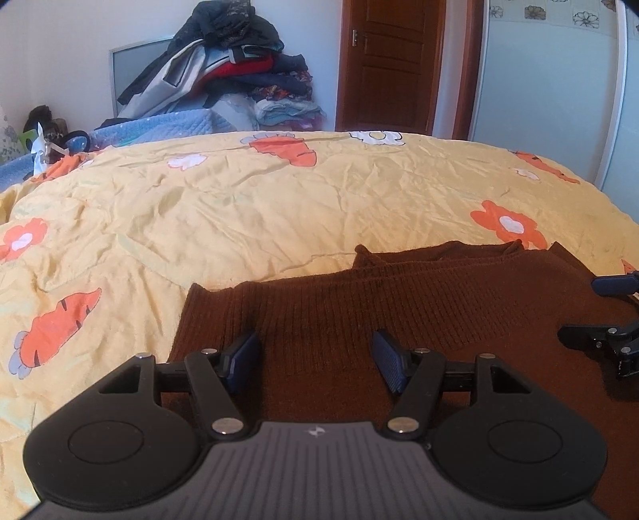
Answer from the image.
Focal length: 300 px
Out of the brown knitted garment seen at (399, 320) and the yellow flowered bed cover seen at (240, 208), which is closer in? the brown knitted garment
If I drew a straight line from the spot at (409, 340) to the spot at (312, 12), how long would it be? [millimeters] approximately 2425 mm
Please compute the straight-line distance between the brown knitted garment seen at (399, 320) and the yellow flowered bed cover seen at (240, 208). [millimeters] approximately 190 mm
Estimate the distance between the camera and the spot at (291, 228). [millimeters] approximately 254 mm
In three-dimensional space, how far apart are the spot at (323, 155) and the spot at (424, 125)? [millimeters] approximately 2436 mm
The spot at (409, 340) and the spot at (323, 155): which one is nearer to the camera? the spot at (409, 340)
